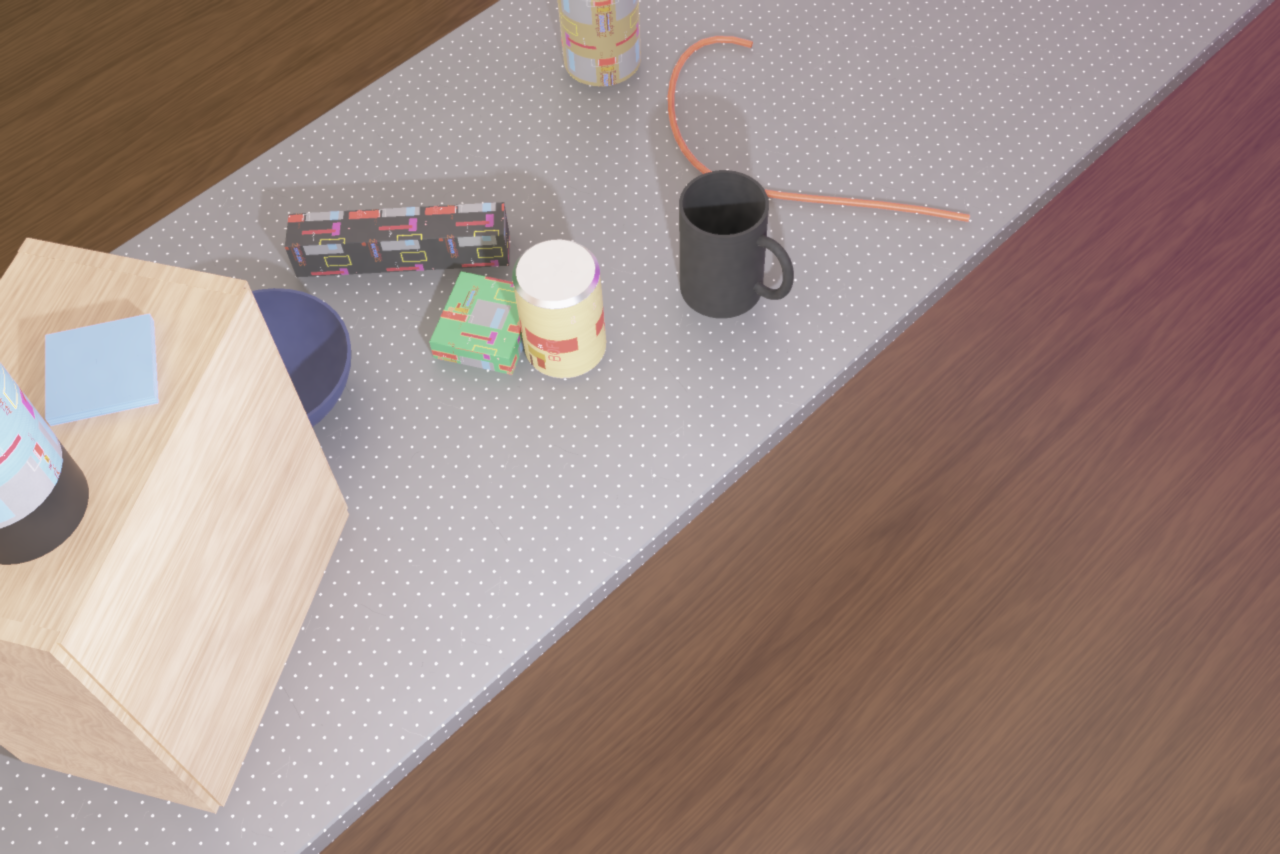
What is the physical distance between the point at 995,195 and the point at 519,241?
0.463 metres

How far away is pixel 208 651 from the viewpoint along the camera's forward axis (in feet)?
3.003

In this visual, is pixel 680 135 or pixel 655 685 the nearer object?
pixel 680 135

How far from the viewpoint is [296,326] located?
120.0 cm

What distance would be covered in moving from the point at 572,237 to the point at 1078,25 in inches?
23.64

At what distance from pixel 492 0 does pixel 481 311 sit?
186.3 cm

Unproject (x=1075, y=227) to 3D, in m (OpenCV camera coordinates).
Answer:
(0.811, -0.371, 2.477)

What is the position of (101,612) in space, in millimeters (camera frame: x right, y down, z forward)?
(-312, 107, 770)

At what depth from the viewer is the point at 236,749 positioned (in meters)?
0.994

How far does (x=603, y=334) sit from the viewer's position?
1.178 m

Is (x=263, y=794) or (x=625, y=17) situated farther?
(x=625, y=17)

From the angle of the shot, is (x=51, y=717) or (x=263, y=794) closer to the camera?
(x=51, y=717)

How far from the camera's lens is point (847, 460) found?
87.49 inches

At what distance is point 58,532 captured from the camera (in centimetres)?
76.1

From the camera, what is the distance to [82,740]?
899 millimetres

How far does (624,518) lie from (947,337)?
1378 mm

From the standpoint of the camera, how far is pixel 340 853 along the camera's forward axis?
189.9 cm
